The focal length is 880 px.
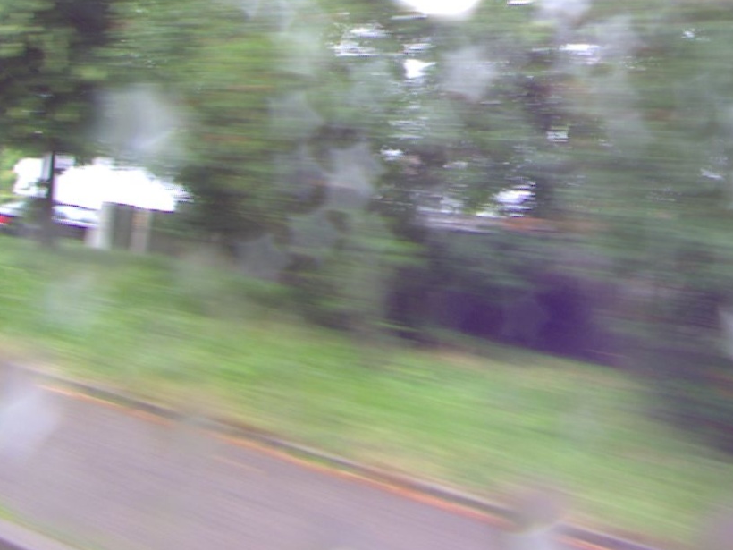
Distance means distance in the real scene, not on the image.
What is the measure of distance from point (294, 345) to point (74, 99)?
7853mm

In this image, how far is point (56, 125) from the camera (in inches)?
470

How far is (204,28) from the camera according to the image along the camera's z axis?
378 inches

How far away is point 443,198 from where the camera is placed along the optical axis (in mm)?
8784

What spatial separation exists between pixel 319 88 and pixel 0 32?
6.11 m

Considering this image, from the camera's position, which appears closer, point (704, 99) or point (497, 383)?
point (704, 99)

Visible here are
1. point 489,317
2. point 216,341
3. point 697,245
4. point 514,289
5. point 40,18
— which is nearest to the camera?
point 697,245

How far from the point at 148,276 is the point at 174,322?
3.38 m

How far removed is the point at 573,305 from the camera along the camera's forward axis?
1110cm

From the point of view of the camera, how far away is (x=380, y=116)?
8.24 meters

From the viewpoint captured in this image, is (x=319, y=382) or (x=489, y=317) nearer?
(x=319, y=382)

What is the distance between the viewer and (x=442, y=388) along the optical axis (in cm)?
711

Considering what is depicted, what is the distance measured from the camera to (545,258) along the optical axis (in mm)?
9926

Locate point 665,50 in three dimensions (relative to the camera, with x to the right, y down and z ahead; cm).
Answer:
(195, -142, 551)

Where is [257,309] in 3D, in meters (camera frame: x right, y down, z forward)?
(-1.27, 0.41, 11.26)

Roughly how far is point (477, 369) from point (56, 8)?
273 inches

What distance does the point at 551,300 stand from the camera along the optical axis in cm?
1140

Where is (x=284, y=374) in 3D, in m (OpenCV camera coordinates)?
(-0.62, 0.76, 7.37)

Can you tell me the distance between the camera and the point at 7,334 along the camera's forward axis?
830 cm

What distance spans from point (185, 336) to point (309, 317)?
92.5 inches

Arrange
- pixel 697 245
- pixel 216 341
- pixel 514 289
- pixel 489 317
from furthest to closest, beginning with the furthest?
pixel 489 317 > pixel 514 289 > pixel 216 341 > pixel 697 245

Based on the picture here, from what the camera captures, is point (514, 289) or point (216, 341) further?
point (514, 289)

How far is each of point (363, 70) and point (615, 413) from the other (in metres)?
3.96
